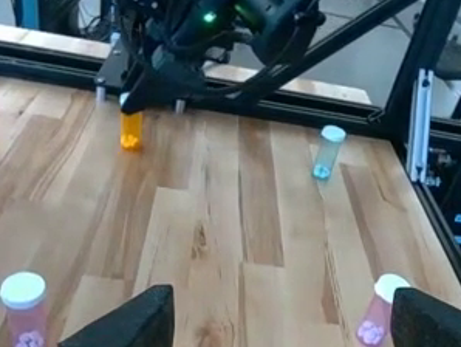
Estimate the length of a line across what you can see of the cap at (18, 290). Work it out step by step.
Actual span ≈ 2.7 cm
Opposite edges: (0, 290), (44, 290)
Span in the image = 44 - 0 = 44 px
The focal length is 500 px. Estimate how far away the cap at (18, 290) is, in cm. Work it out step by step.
Distance = focal length × actual span / span in the image = 500 × 2.7 / 44 = 30.7 cm
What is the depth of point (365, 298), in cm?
46.0
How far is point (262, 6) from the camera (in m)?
0.464
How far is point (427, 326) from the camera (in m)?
0.090
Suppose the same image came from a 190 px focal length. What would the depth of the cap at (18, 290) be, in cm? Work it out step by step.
Distance = focal length × actual span / span in the image = 190 × 2.7 / 44 = 11.7 cm
